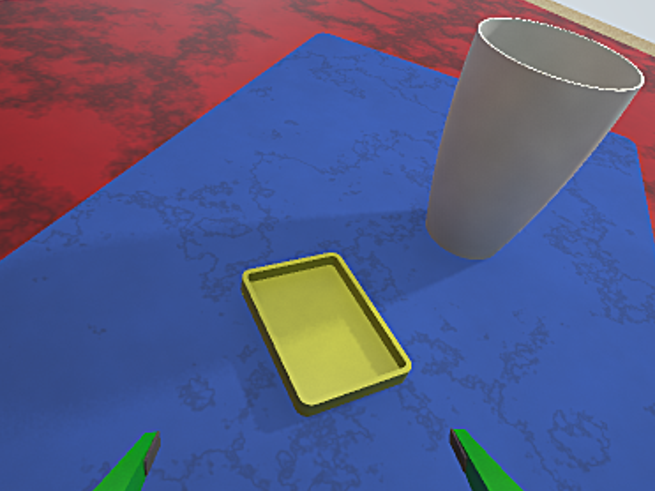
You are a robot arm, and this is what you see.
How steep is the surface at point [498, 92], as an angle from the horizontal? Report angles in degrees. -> 88°
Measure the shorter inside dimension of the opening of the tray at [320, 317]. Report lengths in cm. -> 5.9 cm
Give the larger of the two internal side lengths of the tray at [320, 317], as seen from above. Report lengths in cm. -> 8.3 cm
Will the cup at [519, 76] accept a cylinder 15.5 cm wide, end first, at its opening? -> No
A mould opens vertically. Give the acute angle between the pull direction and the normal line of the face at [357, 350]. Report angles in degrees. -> 0°
